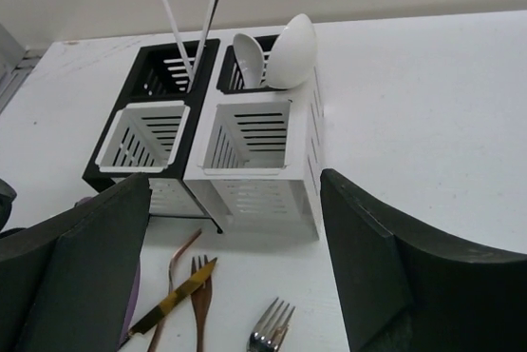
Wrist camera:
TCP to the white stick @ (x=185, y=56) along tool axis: 25.9 centimeters.
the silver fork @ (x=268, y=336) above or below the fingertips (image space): Below.
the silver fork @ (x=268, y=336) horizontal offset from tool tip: Right 2.5 centimeters.
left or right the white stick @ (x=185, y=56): Left.
